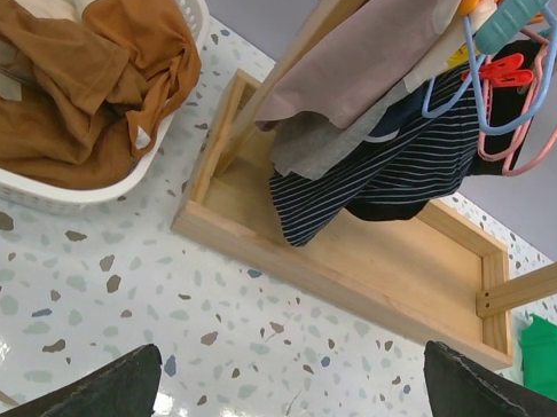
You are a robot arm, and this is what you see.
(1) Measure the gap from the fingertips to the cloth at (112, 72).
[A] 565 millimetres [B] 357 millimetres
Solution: [B] 357 millimetres
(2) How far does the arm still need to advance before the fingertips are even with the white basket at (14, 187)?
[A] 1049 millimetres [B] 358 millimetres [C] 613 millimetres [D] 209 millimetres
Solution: [D] 209 millimetres
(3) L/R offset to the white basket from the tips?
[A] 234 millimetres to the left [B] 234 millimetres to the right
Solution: [A] 234 millimetres to the left
